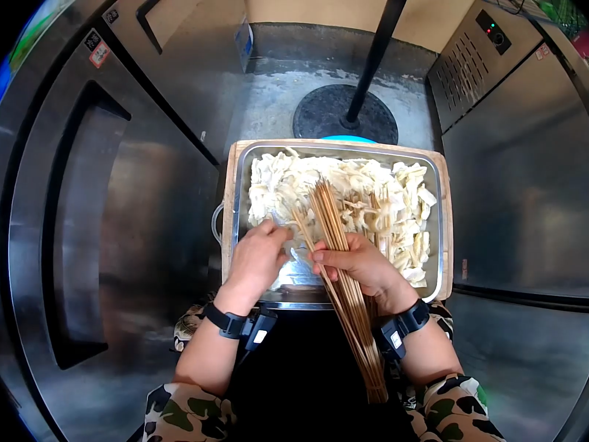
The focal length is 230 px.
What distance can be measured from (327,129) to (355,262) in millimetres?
635

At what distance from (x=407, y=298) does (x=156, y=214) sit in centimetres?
44.6

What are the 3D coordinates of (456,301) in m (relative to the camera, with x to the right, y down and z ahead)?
(0.559, 0.277, 0.601)

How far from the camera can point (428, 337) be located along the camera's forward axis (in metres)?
0.24

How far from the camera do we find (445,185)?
0.43m

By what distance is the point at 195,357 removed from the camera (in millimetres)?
243

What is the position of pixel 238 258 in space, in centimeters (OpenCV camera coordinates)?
(-8.0, 5.3, 31.3)

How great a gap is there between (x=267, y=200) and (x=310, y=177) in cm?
9.1

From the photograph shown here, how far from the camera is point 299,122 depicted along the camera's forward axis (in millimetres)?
806

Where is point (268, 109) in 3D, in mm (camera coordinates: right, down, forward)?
(-109, -457, 845)

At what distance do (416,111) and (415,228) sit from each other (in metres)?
0.78

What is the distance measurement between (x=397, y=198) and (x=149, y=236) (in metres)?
0.48

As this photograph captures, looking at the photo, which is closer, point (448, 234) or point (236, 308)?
point (236, 308)

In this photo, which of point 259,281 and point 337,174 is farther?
point 337,174

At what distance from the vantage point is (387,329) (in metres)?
0.24

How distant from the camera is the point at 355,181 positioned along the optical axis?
391mm

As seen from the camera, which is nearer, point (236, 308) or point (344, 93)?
point (236, 308)

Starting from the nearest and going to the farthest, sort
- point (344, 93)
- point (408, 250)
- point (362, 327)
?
1. point (362, 327)
2. point (408, 250)
3. point (344, 93)

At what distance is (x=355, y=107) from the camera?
0.68 m

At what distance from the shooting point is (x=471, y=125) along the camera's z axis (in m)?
0.53

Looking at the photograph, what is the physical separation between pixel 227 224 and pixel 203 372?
0.27 metres

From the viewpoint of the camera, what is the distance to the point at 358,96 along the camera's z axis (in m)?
0.62

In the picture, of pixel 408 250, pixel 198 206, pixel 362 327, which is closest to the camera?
pixel 362 327
